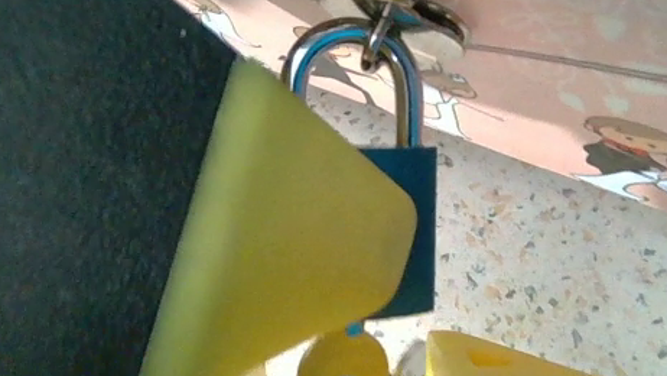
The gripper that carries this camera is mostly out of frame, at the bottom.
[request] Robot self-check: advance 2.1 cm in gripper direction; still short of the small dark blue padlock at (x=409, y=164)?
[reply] No
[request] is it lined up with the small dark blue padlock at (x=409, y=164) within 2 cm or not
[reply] No
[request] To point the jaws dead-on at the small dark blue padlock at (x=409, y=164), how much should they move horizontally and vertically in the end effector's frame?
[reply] 1.0 cm to the right / 3.2 cm up
